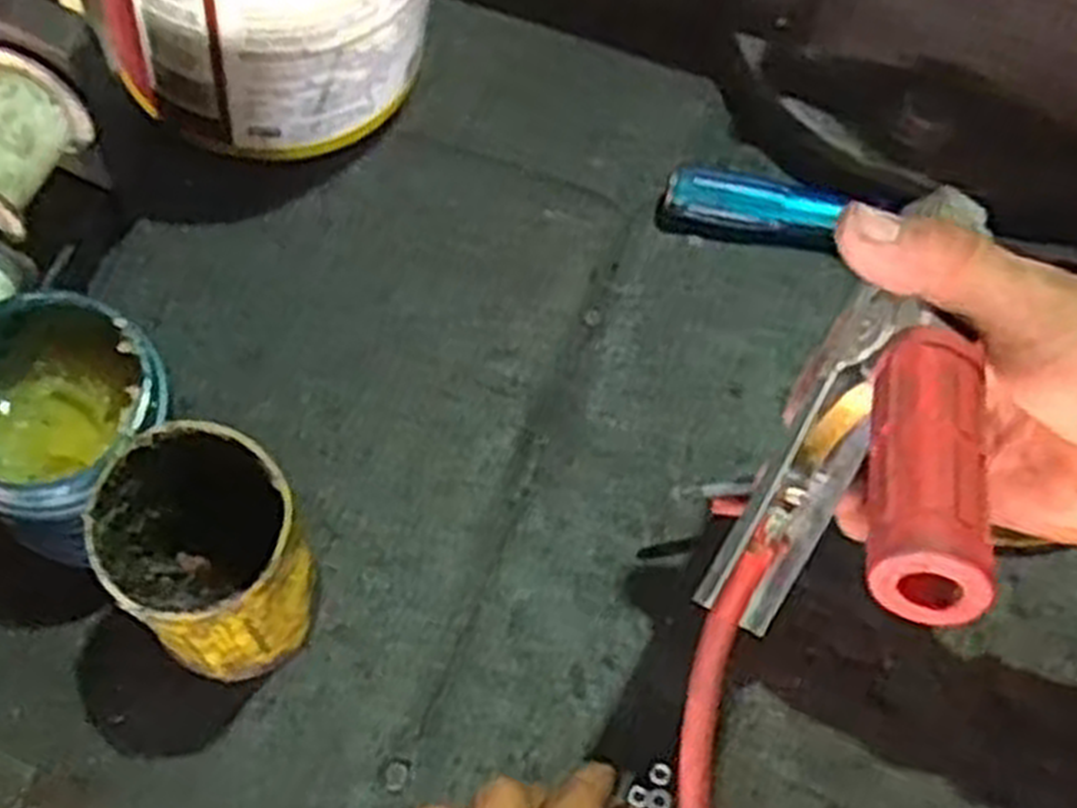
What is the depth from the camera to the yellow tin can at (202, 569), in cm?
45.6
